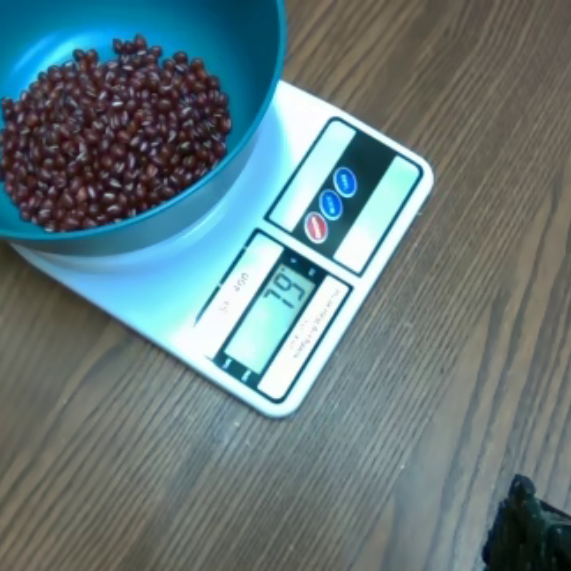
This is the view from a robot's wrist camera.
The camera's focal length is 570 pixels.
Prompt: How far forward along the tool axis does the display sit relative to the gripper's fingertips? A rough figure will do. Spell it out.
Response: eighteen centimetres

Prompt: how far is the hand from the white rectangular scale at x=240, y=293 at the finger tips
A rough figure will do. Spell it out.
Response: nineteen centimetres

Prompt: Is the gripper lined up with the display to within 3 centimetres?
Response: no

